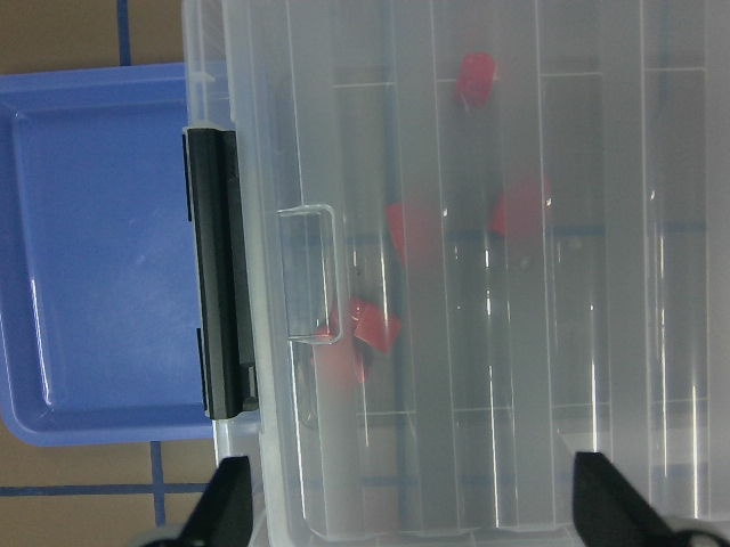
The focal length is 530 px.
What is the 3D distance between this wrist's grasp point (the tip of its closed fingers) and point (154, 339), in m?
0.398

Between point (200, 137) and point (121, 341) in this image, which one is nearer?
point (200, 137)

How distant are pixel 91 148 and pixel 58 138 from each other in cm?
3.1

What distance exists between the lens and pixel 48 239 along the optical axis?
1.603 ft

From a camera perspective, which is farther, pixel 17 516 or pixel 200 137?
pixel 17 516

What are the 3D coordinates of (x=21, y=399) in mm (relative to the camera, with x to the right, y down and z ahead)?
(-318, 114, 484)

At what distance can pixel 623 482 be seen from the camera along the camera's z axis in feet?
0.413

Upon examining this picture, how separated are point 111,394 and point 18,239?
0.166 metres

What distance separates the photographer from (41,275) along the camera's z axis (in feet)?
1.614

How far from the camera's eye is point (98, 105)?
1.555 ft

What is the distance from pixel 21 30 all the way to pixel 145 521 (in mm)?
475

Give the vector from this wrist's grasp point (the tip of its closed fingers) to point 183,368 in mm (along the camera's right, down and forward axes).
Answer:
(-187, 30, 339)

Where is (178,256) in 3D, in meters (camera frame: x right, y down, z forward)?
(-0.175, -0.017, 0.489)

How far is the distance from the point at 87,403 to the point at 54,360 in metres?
0.051

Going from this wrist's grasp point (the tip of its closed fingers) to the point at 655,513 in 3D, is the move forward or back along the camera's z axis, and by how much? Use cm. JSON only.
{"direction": "back", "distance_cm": 4.7}

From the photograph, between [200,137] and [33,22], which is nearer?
[200,137]

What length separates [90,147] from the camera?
1.577 feet

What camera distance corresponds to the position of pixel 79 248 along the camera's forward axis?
48.9 cm

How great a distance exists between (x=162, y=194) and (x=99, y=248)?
0.078 metres

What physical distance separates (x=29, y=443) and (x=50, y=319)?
4.50 inches

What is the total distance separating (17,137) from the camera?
48.0 centimetres

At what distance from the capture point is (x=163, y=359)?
0.498 m

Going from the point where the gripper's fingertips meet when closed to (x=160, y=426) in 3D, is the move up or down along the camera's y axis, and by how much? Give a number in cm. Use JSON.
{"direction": "down", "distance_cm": 8.2}

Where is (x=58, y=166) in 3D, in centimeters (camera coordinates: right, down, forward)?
(-28.3, -10.0, 48.3)

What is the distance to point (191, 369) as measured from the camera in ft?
1.636
